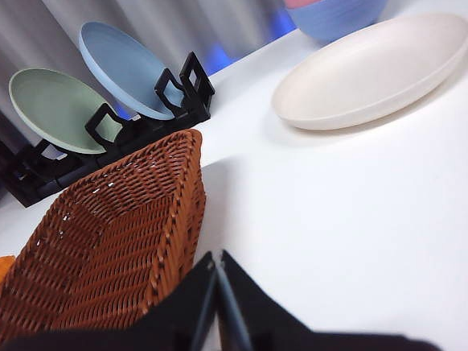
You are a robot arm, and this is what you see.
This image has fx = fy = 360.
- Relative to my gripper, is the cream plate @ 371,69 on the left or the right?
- Right
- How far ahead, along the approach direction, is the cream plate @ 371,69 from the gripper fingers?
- 33.4 centimetres
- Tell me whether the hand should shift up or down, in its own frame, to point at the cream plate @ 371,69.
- Up
